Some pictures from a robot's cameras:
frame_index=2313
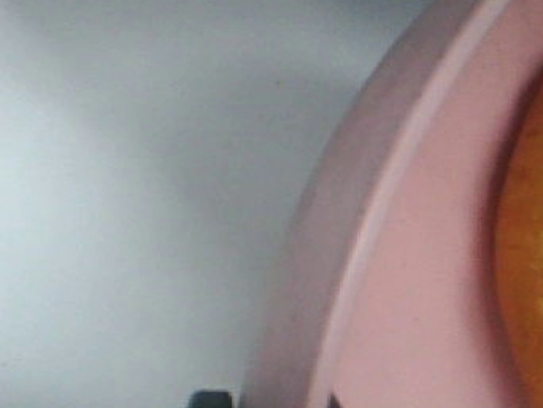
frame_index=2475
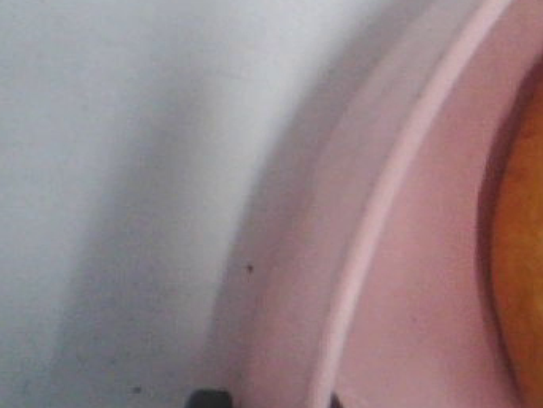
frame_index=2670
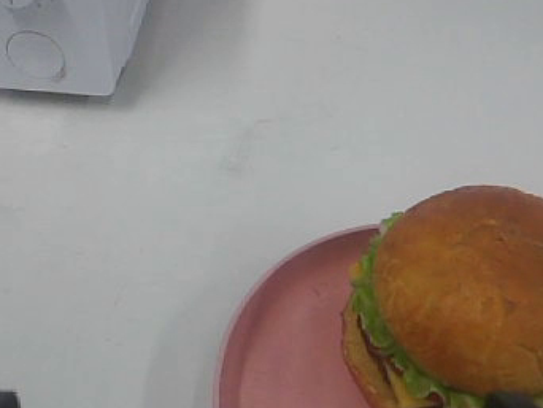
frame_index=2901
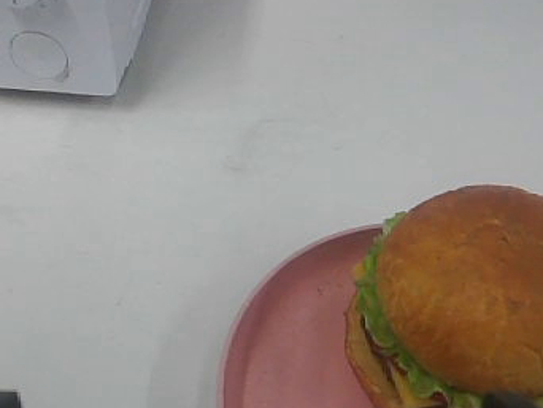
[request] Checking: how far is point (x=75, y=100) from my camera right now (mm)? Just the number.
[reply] 543
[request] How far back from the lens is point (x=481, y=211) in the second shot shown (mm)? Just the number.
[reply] 152
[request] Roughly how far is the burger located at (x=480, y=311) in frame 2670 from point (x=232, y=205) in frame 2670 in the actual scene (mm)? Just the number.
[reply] 200
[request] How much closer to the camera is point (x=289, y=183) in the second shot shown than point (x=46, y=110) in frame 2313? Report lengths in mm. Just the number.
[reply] 81
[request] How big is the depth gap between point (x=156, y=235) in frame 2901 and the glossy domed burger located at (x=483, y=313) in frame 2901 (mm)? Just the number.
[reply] 145
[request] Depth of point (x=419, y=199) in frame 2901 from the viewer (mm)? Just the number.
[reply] 490
